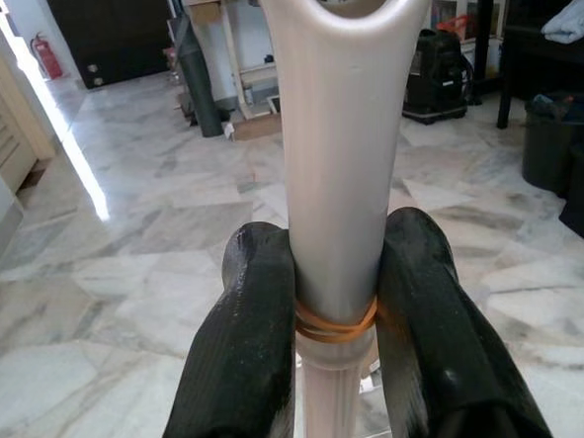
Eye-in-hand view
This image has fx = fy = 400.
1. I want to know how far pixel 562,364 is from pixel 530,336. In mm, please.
81 millimetres
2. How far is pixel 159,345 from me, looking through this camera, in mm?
1055 millimetres
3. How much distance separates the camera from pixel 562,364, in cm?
83.9 centimetres
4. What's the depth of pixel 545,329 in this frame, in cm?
90.7 centimetres
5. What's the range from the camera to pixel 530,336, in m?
0.898 metres
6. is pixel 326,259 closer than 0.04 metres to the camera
no
